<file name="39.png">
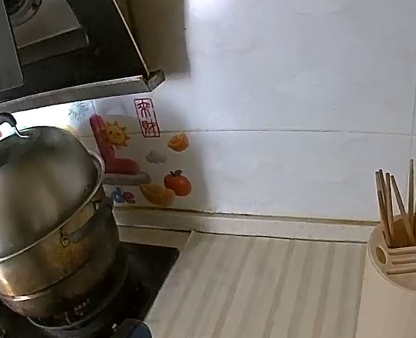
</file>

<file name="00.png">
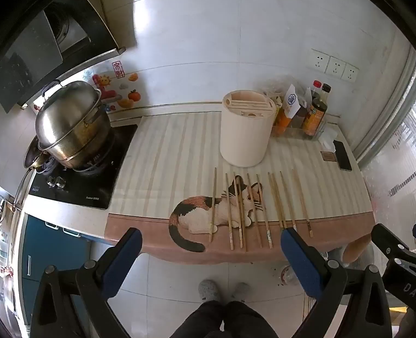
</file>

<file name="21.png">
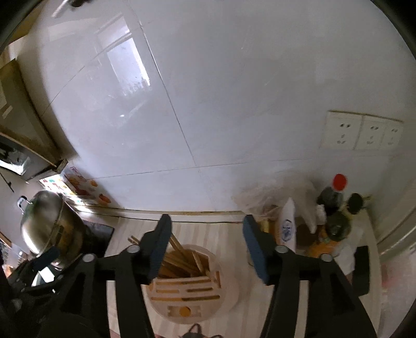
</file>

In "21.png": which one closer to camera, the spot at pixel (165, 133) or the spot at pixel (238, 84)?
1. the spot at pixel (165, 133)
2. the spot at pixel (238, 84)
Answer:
2
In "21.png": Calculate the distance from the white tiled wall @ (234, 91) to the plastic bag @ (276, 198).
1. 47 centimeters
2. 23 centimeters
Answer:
2
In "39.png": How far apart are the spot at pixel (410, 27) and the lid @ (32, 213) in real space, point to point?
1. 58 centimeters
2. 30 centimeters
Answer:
1
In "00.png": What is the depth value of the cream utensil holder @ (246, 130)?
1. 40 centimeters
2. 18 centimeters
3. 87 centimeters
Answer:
1
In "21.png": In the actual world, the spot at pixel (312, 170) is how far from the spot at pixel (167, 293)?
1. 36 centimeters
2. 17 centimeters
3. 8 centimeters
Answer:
1
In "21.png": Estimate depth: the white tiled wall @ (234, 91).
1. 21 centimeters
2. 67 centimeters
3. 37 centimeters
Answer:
1
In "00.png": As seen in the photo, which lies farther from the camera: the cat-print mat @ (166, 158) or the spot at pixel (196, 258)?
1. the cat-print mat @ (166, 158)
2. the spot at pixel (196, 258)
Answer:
1
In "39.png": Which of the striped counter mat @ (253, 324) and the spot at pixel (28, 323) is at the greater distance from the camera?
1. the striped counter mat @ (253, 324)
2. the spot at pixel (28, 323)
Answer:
2
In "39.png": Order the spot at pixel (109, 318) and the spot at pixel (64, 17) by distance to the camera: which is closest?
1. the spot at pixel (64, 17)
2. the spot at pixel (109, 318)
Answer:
1
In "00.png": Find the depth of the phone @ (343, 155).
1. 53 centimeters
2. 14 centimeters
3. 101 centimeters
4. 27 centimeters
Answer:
1
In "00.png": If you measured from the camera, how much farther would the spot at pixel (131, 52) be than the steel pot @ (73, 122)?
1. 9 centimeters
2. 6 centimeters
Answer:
1
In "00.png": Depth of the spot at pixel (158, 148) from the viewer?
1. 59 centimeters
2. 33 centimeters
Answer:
1
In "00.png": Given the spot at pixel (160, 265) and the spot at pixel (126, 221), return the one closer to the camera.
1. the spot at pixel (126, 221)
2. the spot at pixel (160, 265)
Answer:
1
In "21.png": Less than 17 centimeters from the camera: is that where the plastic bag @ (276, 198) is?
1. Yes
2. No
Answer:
2
